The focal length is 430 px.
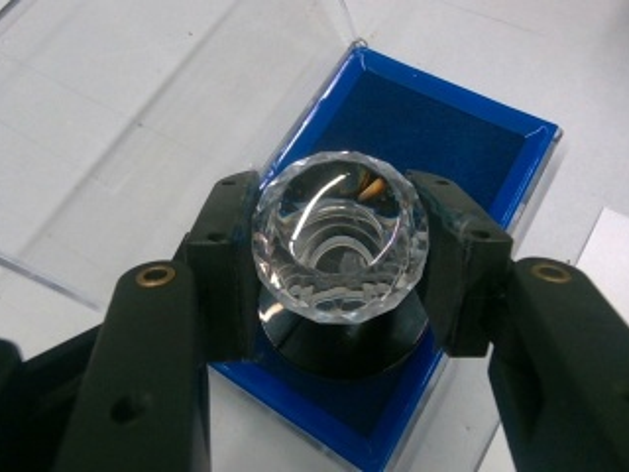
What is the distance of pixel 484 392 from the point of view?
139 mm

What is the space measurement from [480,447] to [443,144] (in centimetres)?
10.2

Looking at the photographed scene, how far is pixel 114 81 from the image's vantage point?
19.8 cm

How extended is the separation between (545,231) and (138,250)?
6.06 inches

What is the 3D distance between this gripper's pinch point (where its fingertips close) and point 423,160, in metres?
0.062

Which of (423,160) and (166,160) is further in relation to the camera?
(166,160)

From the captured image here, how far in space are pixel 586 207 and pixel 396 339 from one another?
9.8cm

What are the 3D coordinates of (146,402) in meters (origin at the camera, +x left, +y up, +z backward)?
(0.020, -0.020, -0.051)

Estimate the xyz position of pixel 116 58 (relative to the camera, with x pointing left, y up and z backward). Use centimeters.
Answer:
(9.5, 8.5, -20.2)

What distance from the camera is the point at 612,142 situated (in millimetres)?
165

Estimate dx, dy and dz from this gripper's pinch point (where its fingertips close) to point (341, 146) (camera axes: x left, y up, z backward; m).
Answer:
(-0.006, 0.028, -0.049)

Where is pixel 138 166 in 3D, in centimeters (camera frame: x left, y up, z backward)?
(7.5, 3.0, -18.0)

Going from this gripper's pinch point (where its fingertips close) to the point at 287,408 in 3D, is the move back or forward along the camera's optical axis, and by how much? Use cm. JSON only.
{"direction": "forward", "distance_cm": 2.1}

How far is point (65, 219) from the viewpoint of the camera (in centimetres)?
17.5

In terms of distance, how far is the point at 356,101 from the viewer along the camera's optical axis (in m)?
0.164

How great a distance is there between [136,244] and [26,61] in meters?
0.120

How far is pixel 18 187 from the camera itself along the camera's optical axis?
0.597 ft

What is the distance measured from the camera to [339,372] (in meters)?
0.111

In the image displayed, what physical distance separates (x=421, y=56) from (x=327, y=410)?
0.150 meters

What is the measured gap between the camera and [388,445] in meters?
0.122

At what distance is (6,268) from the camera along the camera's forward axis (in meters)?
0.169

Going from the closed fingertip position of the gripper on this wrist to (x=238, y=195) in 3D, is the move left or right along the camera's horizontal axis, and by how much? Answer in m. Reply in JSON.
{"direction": "left", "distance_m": 0.021}

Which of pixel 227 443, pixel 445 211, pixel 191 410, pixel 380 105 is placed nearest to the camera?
pixel 191 410

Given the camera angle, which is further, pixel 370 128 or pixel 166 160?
pixel 166 160

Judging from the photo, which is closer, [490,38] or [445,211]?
[445,211]

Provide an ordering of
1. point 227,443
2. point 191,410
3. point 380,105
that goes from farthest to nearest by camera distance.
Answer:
point 380,105
point 227,443
point 191,410

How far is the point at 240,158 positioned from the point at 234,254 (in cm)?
10.6
